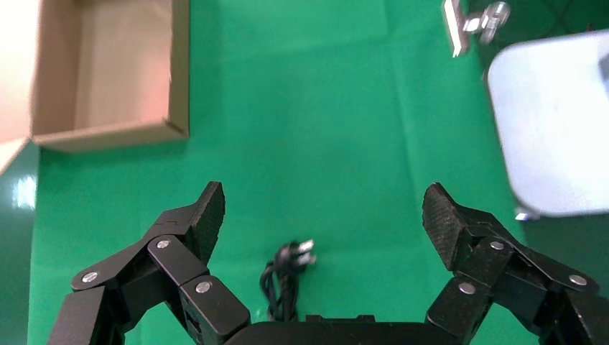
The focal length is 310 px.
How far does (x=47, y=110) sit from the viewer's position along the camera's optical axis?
0.389 m

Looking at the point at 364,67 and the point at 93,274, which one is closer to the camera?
the point at 93,274

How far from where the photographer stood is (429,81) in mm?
394

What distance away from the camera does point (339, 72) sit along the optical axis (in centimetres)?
40.8

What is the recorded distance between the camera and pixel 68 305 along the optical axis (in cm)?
7.9

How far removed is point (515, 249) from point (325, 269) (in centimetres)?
27.2

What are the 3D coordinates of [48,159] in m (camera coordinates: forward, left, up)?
(0.418, 0.347, 0.022)

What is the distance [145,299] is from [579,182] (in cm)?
44.5

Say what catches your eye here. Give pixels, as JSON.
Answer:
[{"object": "power cord", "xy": [287, 277]}]

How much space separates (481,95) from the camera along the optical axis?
0.384 metres

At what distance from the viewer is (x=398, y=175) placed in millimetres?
374

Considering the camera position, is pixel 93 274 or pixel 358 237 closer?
pixel 93 274

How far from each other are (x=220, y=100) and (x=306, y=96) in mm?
114

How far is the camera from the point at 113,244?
387 millimetres

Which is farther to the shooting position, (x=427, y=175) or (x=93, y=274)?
(x=427, y=175)

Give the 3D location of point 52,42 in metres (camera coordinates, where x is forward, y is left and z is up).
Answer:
(0.406, 0.332, 0.176)

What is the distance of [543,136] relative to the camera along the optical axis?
367 millimetres

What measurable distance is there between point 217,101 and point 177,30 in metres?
0.106
